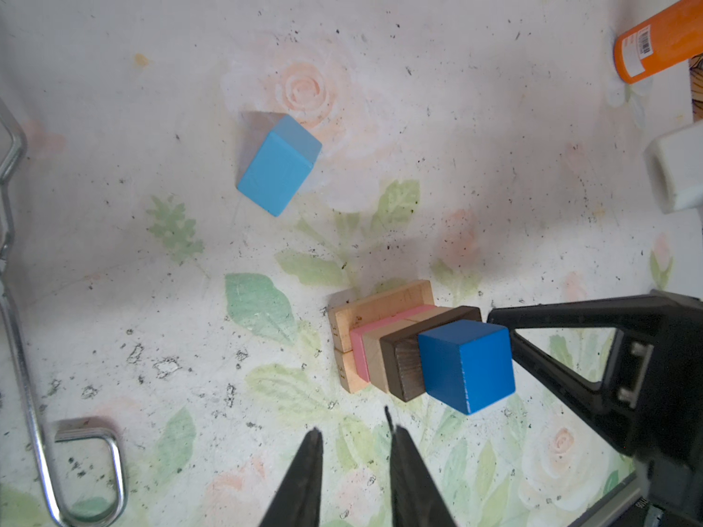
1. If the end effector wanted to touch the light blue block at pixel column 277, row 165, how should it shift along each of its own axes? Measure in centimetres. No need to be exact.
4 left, 6 up, 12 forward
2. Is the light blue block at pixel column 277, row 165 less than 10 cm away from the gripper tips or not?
no
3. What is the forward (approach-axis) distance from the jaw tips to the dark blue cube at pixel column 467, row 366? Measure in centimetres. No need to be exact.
4
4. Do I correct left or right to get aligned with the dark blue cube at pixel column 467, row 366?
right
